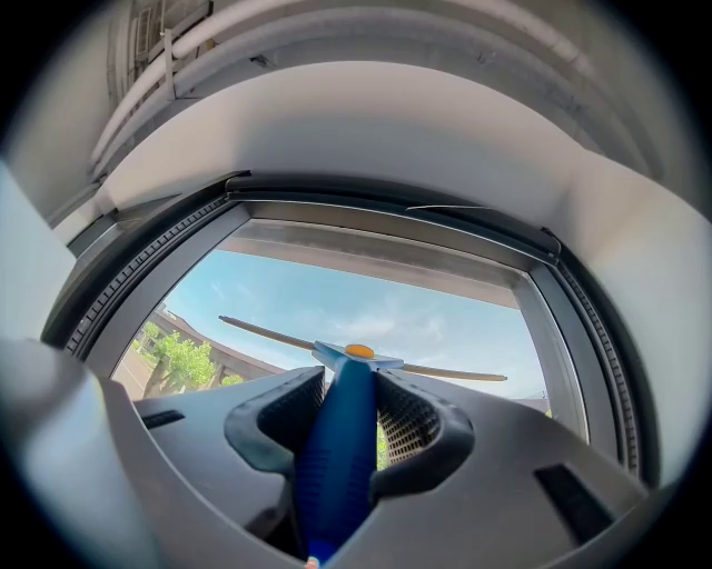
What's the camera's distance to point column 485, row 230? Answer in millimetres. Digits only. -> 249
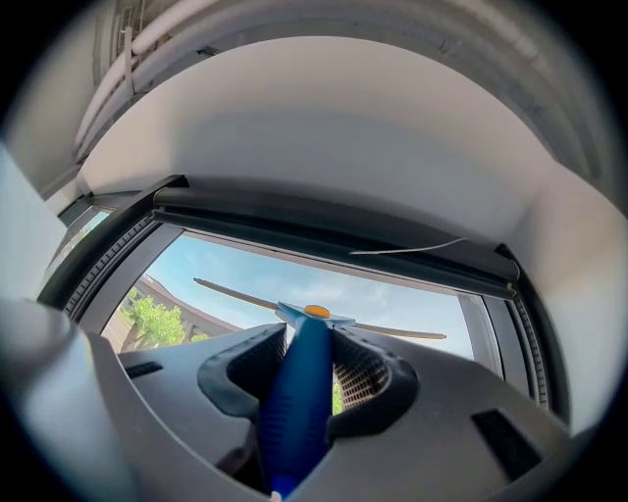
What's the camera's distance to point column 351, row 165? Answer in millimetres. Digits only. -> 218
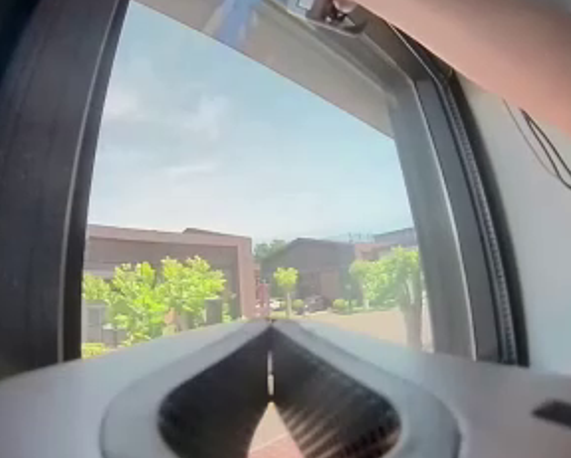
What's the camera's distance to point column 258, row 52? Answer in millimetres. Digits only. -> 452
